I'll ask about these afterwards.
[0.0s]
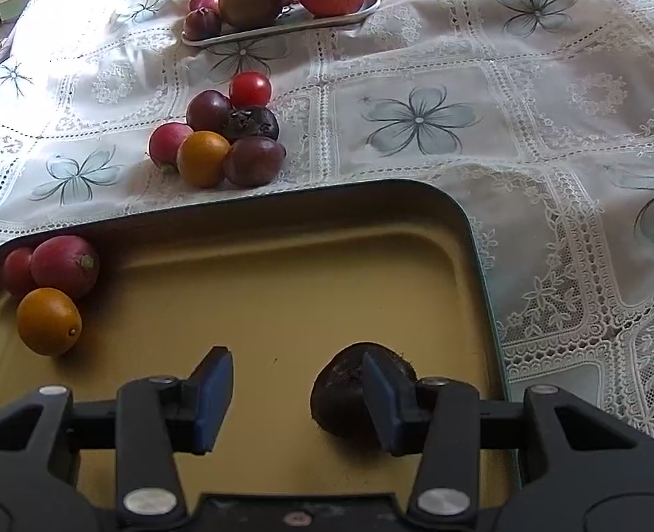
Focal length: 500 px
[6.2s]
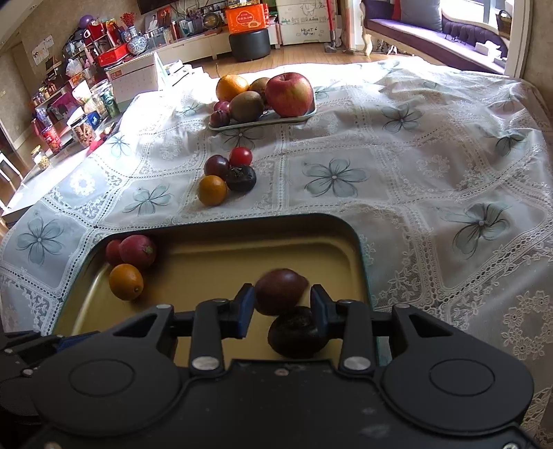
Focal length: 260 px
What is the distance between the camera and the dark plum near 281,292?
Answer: 13.1 cm
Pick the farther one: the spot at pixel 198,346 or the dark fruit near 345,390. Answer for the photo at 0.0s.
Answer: the spot at pixel 198,346
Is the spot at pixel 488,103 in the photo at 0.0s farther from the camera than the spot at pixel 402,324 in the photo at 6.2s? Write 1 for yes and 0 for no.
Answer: 1
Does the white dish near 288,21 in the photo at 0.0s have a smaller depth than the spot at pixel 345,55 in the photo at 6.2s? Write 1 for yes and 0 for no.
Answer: 1
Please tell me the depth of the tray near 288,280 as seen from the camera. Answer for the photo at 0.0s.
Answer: 26.7 cm
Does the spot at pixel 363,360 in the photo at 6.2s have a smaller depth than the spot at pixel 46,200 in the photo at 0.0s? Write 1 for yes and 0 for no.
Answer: 1
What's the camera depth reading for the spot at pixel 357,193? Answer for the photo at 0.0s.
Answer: 25.4 cm
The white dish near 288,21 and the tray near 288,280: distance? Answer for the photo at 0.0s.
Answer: 27.9 cm
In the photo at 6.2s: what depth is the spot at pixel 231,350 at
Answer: 19.5 cm
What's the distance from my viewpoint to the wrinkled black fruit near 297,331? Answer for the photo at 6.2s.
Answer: 16.7 cm
